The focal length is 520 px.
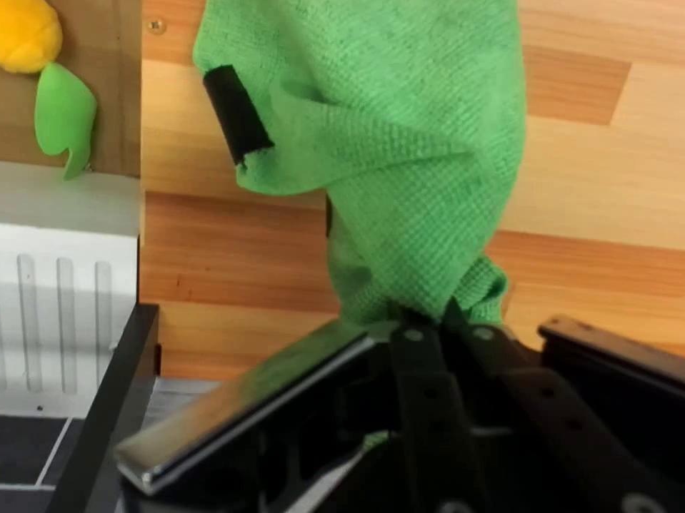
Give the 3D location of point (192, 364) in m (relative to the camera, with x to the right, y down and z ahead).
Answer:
(-0.084, 0.061, 0.293)

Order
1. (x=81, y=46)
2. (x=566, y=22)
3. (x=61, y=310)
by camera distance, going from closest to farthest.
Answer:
1. (x=566, y=22)
2. (x=61, y=310)
3. (x=81, y=46)

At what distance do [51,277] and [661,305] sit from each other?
0.339 meters

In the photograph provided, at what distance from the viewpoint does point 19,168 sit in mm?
329

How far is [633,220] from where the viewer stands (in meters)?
0.285

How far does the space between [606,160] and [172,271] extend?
0.229m

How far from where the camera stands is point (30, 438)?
283 millimetres

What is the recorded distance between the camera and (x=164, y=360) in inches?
11.42

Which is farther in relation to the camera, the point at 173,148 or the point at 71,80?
the point at 71,80

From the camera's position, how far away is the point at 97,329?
0.925 feet

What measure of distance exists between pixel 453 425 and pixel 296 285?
0.202 meters

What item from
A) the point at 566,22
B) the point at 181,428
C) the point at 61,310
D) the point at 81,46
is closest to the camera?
the point at 181,428

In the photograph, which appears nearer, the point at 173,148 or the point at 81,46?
the point at 173,148

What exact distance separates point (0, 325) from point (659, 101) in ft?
1.167

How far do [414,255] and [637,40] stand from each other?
0.190m

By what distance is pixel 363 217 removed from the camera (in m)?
0.144

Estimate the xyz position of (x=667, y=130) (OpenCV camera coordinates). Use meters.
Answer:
(0.163, -0.063, 0.266)

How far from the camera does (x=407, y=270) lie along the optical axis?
13.9cm

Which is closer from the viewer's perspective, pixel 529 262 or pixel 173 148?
pixel 173 148

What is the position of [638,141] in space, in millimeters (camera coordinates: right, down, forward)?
(149, -58, 267)

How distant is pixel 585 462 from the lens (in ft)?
0.246

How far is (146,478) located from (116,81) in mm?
300

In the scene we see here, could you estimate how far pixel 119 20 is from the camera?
30.4 cm
